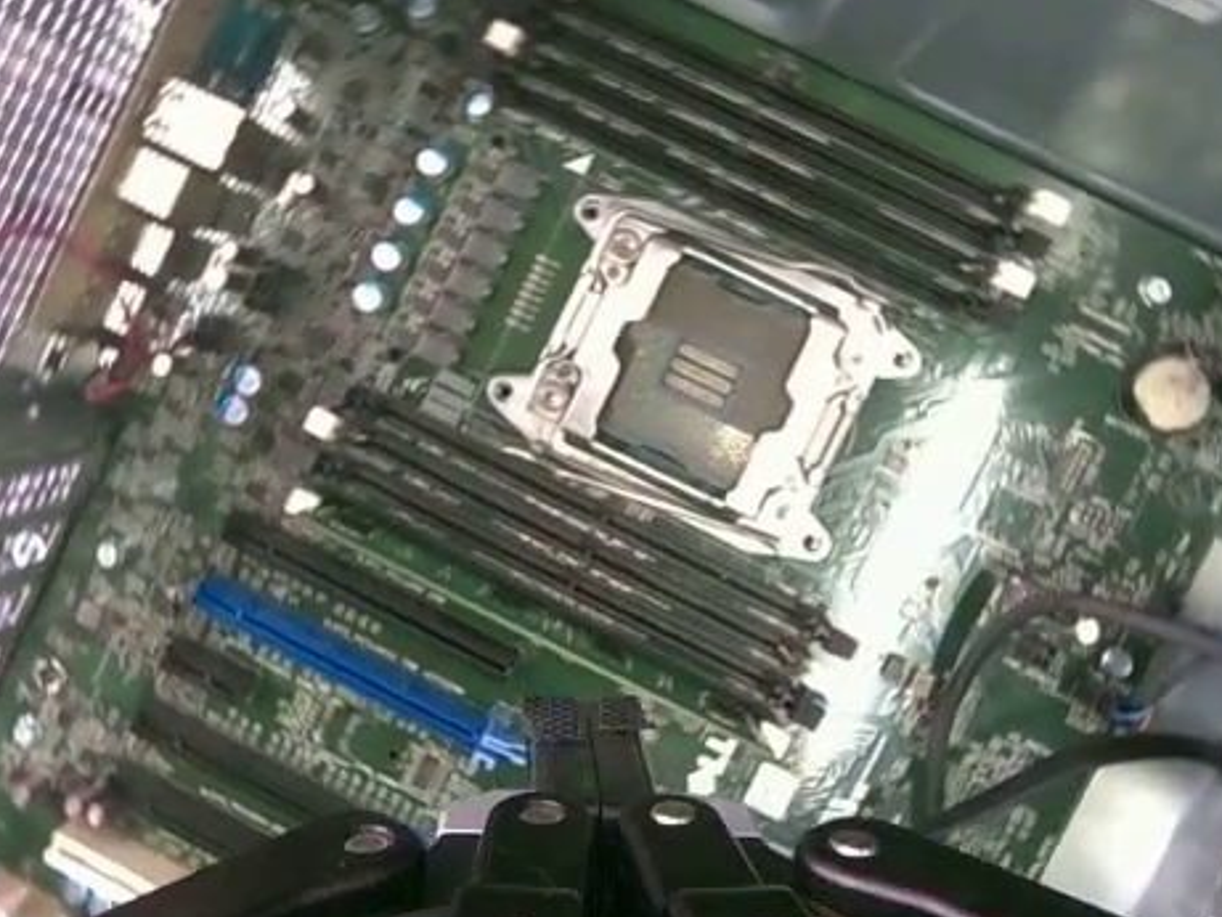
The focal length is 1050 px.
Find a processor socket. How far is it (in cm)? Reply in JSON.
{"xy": [698, 388], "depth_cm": 28.7}
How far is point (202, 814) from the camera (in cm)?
29.6
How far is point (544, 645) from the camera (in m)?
0.291
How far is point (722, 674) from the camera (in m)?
0.286
